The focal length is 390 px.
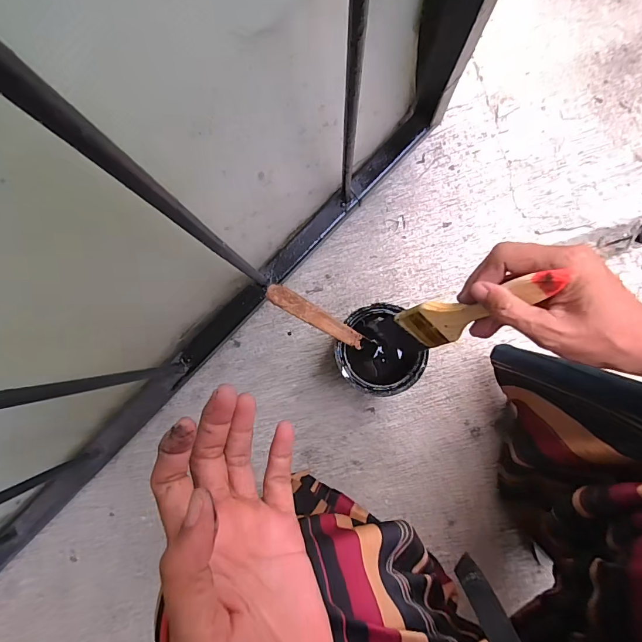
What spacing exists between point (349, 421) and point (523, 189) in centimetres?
42.7

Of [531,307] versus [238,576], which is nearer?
[238,576]

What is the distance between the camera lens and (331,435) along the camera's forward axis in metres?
0.570

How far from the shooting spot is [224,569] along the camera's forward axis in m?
0.178

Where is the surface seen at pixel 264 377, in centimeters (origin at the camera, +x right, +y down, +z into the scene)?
(-8.4, 8.4, 57.6)

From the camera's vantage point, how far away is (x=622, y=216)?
0.576m

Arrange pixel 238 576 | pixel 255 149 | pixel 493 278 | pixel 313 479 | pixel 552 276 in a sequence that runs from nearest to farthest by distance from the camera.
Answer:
pixel 238 576, pixel 552 276, pixel 493 278, pixel 255 149, pixel 313 479

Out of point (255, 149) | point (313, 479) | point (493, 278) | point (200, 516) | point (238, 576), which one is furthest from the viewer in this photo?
point (313, 479)

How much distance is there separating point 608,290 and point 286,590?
0.832ft

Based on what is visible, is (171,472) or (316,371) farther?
(316,371)

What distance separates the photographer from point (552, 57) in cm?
58.9

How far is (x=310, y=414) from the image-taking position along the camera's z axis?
1.869 feet

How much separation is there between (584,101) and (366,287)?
42.7cm

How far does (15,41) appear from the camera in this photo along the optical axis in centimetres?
15.0

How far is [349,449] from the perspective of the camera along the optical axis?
1.869 feet

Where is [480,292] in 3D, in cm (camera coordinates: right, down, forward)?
(11.2, -2.0, 27.5)

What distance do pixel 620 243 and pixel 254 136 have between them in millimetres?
561

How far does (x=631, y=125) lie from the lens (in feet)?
1.900

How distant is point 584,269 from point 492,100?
46.8 centimetres

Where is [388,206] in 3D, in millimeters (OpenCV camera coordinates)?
(100, -171, 583)

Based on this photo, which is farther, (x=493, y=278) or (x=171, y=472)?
(x=493, y=278)

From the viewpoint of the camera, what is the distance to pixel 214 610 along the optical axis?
0.151 metres

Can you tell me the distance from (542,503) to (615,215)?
1.378 ft
